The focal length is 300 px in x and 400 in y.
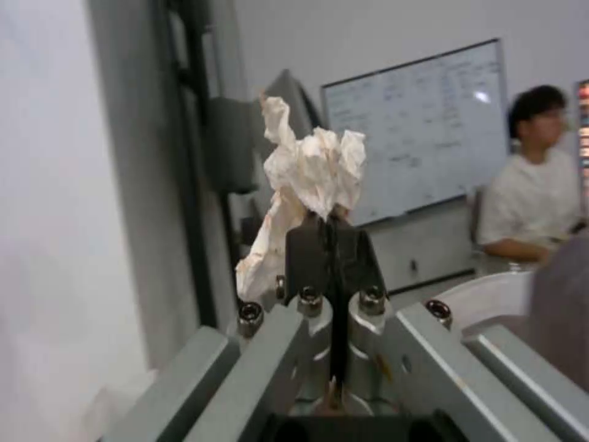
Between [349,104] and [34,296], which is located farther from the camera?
[349,104]

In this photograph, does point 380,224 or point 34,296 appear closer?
point 34,296

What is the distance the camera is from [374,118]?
8.147ft

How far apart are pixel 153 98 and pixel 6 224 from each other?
33.7cm

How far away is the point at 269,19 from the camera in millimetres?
2329

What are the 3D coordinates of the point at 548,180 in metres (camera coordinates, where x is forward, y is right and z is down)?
(1.500, 1.289, -0.155)

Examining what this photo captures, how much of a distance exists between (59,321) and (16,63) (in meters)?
0.348

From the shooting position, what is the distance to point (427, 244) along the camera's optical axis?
2800mm

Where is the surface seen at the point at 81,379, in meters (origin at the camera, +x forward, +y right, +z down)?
(0.557, -0.407, 0.226)

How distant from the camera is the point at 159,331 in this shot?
64.3cm

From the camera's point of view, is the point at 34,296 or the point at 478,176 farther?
the point at 478,176

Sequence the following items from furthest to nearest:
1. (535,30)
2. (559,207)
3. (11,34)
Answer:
(535,30)
(559,207)
(11,34)

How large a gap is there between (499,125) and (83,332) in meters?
3.077

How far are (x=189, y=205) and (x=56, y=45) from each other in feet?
1.013

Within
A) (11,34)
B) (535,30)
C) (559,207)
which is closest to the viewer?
(11,34)

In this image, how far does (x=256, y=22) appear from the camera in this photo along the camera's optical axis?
2.326 meters

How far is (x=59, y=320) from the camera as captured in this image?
54.6 cm

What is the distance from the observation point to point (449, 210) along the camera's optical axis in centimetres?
279.1

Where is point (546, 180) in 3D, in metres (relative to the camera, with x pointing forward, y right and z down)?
(1.502, 1.281, -0.155)

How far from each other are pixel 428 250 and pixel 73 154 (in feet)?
9.295

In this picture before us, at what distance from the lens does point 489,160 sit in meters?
2.605

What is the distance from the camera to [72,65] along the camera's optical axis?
0.509 meters

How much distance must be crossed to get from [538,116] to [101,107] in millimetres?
1856
